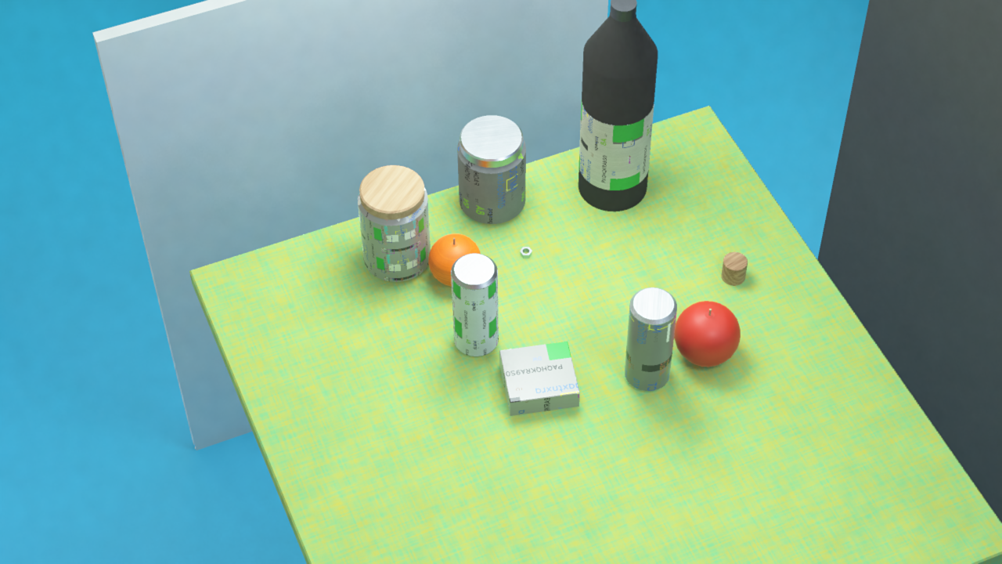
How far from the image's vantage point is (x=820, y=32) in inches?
146.17

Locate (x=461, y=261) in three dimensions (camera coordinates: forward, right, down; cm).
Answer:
(206.5, -4.5, -2.4)

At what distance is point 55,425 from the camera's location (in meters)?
3.108

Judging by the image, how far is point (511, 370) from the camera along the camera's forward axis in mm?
2099

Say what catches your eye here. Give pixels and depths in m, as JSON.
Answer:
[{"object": "cylinder", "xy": [734, 269], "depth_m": 2.190}]

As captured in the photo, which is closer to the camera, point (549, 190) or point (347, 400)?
point (347, 400)

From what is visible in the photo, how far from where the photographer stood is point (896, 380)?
212.1 centimetres

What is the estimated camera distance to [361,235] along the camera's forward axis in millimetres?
2194

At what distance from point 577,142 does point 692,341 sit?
33.52 inches

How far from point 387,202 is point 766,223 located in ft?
1.606

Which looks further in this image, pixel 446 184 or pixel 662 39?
pixel 662 39

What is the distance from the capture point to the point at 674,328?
2.043 metres

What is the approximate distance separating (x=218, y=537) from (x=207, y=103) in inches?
31.96

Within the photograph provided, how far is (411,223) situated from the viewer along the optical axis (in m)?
2.139

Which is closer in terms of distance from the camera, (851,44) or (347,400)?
(347,400)

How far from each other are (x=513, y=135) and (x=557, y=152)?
67.7 centimetres

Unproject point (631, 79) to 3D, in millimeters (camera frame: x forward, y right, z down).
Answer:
(2112, 152, -235)

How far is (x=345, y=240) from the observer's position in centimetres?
226.3
